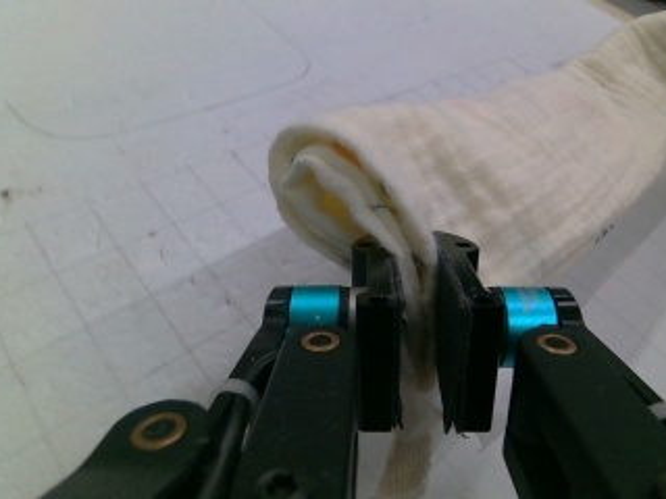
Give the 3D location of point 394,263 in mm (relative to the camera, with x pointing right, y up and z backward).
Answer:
(13, -3, -96)

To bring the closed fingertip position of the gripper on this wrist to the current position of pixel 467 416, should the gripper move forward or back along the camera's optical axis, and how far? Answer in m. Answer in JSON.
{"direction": "back", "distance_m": 0.032}

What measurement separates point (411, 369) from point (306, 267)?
7.8 cm

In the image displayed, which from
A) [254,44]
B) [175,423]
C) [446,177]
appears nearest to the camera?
[175,423]

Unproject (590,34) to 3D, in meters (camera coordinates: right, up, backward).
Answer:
(0.223, 0.187, -0.373)

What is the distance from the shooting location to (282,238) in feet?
0.574

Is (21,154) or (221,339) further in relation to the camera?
(21,154)

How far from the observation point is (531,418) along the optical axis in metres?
0.066

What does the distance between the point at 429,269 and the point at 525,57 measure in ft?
0.944

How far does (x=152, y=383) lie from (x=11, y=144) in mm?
119

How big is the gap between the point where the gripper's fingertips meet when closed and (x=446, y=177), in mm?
39

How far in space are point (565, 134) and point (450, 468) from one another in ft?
0.448

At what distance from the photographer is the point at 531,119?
17.6 centimetres

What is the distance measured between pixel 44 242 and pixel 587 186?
0.194 m

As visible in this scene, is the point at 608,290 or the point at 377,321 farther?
the point at 608,290

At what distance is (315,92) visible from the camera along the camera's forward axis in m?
0.242

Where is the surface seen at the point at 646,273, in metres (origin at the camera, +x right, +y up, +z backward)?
(0.143, -0.011, -0.194)

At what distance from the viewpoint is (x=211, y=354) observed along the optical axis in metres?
0.141

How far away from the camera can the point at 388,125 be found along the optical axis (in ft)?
0.441

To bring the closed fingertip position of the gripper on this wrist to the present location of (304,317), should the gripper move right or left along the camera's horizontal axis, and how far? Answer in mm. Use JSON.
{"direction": "left", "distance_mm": 23}

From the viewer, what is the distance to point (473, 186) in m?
0.135

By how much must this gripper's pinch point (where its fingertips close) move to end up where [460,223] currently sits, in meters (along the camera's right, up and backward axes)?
(0.019, 0.015, -0.015)

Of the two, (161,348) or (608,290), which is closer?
(161,348)

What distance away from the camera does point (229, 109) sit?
0.221 metres

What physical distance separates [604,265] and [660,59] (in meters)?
0.120

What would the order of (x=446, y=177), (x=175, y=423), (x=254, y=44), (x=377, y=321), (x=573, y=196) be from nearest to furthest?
(x=175, y=423) → (x=377, y=321) → (x=446, y=177) → (x=573, y=196) → (x=254, y=44)

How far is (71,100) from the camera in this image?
20.6cm
